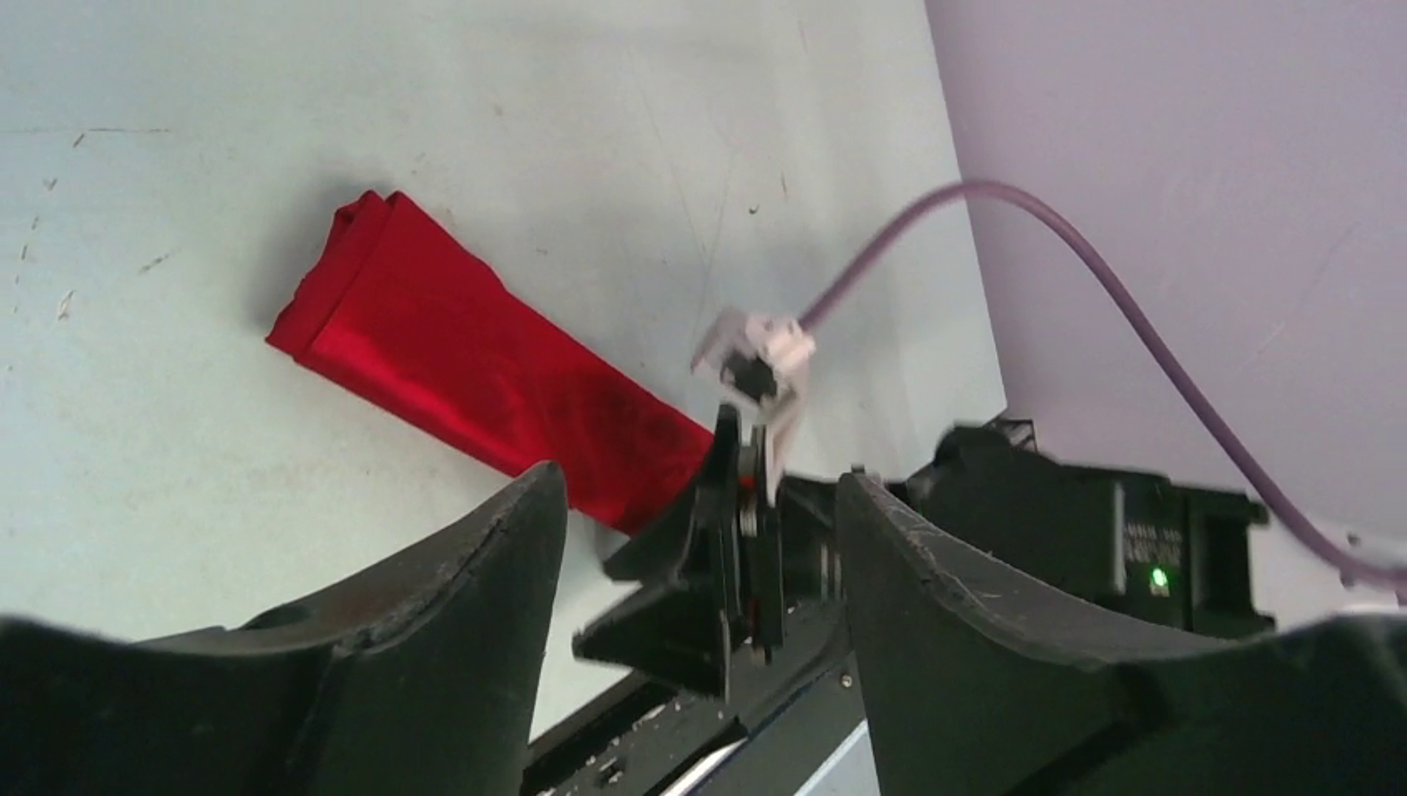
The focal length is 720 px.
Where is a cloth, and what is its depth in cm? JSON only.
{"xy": [402, 322], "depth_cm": 30.9}
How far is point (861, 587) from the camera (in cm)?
12.4
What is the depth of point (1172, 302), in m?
0.711
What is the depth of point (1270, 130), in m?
0.626
